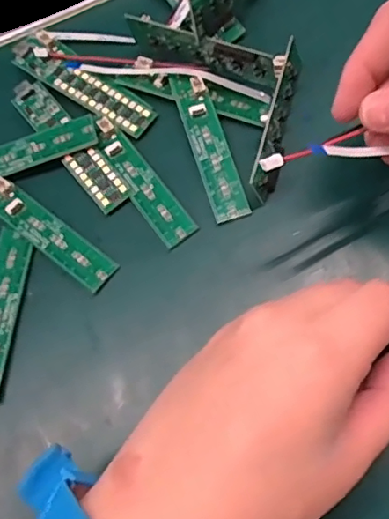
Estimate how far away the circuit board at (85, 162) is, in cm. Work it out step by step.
Edge pixels: (18, 83), (120, 204)
Physical size ~ 8.0 cm
Size in the image = sqrt((120 - 18)**2 + (204 - 83)**2) = 158 px
Focal length ~ 540 px
Depth = focal length * physical size / size in the image = 540 * 8.0 / 158 = 27.3 cm
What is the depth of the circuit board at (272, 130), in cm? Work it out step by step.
Edge pixels: (292, 35), (259, 203)
Physical size ~ 8.5 cm
Size in the image = sqrt((292 - 259)**2 + (203 - 35)**2) = 171 px
Depth = focal length * physical size / size in the image = 540 * 8.5 / 171 = 26.8 cm
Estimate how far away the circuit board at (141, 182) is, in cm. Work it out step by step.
Edge pixels: (95, 122), (185, 239)
Physical size ~ 7.3 cm
Size in the image = sqrt((185 - 95)**2 + (239 - 122)**2) = 148 px
Depth = focal length * physical size / size in the image = 540 * 7.3 / 148 = 26.6 cm
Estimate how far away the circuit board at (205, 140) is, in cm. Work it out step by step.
Edge pixels: (186, 76), (234, 219)
Physical size ~ 7.5 cm
Size in the image = sqrt((234 - 186)**2 + (219 - 76)**2) = 151 px
Depth = focal length * physical size / size in the image = 540 * 7.5 / 151 = 26.8 cm
